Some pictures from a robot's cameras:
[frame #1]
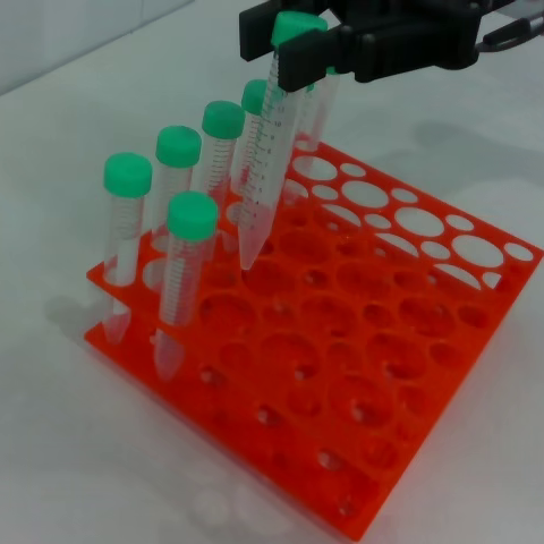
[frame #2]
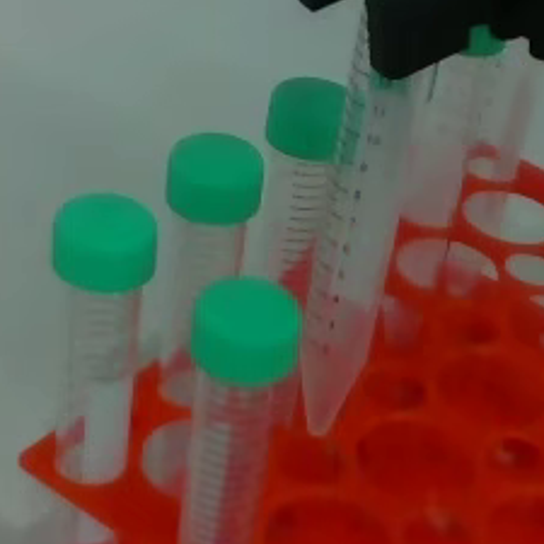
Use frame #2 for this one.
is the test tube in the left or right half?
Left.
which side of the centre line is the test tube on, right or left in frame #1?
Left.
